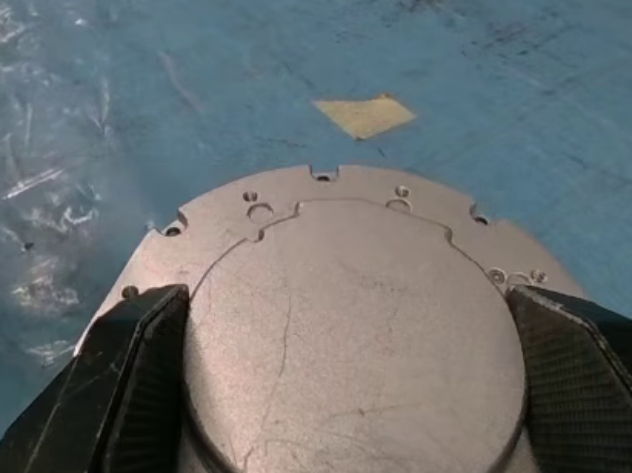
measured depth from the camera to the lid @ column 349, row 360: 0.092 metres.
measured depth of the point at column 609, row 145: 0.193 metres.
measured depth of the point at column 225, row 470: 0.082 metres.
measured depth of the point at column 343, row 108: 0.212 metres.
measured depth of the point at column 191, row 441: 0.089 metres.
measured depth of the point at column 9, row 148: 0.206 metres.
